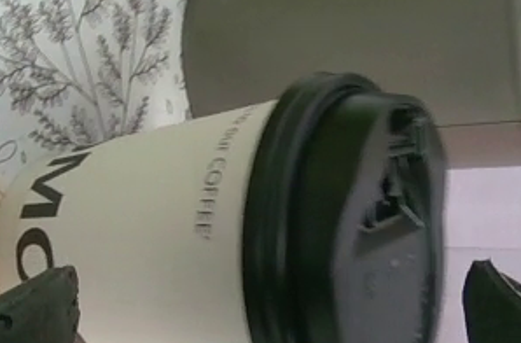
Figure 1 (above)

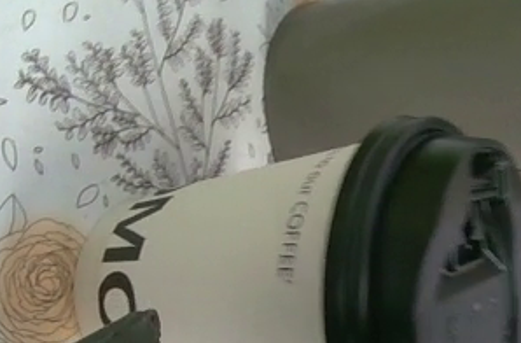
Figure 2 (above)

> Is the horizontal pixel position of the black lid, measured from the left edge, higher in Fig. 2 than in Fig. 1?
yes
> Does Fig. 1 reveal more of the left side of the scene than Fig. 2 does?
no
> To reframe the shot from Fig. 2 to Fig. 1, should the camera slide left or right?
right
